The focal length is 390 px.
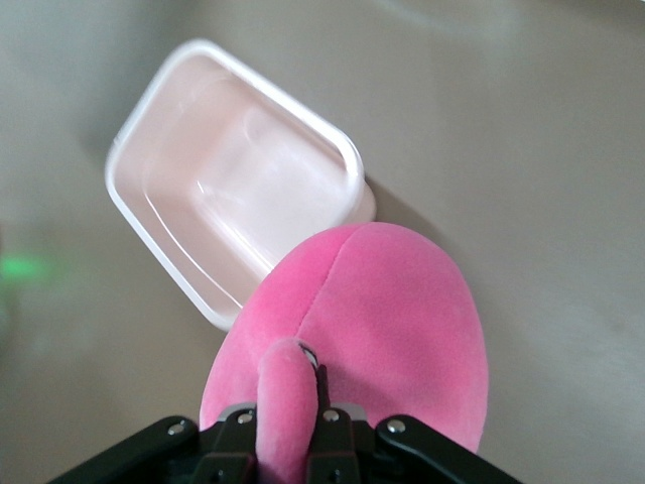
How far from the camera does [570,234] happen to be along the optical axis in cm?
40.2

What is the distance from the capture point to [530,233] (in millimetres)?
418

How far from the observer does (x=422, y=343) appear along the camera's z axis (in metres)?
0.171

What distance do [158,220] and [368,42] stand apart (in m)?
0.371

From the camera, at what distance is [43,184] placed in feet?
2.682

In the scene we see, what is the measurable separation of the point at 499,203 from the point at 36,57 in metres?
1.058

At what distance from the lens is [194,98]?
0.529 m

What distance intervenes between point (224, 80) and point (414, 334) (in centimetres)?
47.1

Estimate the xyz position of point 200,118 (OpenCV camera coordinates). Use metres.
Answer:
(-0.178, -0.178, 0.553)

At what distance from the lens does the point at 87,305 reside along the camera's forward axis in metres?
0.706

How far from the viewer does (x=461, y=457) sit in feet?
0.314

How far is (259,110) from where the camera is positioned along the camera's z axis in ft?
1.906

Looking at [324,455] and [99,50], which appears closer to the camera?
[324,455]

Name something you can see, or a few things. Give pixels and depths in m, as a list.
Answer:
- toy [383, 324]: 0.169 m

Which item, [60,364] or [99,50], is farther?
[99,50]

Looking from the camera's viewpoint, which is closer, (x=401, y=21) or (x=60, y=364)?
(x=401, y=21)

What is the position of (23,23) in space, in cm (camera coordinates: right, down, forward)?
(-73.5, -53.7, 94.7)

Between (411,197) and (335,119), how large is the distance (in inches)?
6.22
